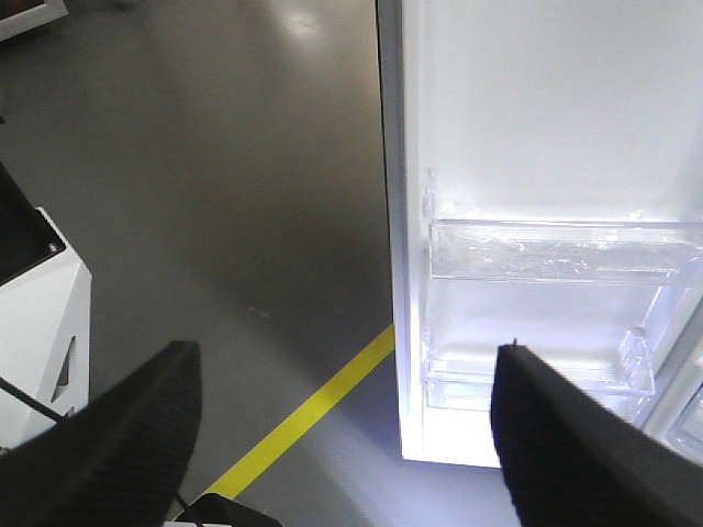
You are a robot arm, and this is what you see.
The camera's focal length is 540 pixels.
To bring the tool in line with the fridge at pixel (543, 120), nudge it right.
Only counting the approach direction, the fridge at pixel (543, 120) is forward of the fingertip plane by 39.7cm.
